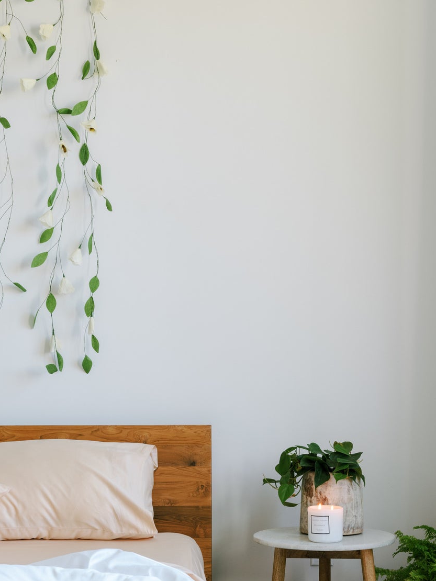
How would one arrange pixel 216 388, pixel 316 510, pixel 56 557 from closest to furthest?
pixel 56 557 → pixel 316 510 → pixel 216 388

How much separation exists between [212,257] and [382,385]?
68cm

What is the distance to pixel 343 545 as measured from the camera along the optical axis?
2.31 metres

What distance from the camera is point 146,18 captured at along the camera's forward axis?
2866mm

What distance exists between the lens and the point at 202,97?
2.85m

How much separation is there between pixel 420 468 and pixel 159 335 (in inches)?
36.5

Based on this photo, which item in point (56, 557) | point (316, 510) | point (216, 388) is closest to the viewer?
point (56, 557)

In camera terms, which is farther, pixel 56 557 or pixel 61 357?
pixel 61 357

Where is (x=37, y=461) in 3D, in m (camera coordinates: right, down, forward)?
(-0.52, 0.49, 2.44)

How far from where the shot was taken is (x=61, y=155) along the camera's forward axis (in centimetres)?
282

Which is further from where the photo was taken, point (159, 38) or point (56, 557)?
point (159, 38)

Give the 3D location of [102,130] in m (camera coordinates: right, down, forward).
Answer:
(-0.37, -0.51, 2.84)

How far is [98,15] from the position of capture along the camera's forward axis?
287cm

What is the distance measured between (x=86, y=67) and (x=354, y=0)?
875 millimetres

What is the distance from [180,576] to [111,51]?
1779 millimetres

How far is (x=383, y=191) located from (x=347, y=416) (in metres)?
0.72

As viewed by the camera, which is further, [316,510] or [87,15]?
[87,15]

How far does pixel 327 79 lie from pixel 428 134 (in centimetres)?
36

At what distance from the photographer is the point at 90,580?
1.59 meters

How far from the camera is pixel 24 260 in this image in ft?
9.16

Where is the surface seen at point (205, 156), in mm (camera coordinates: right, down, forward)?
(-40, -425, 2834)

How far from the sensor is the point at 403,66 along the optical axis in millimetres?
2858

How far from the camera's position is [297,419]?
2.77m
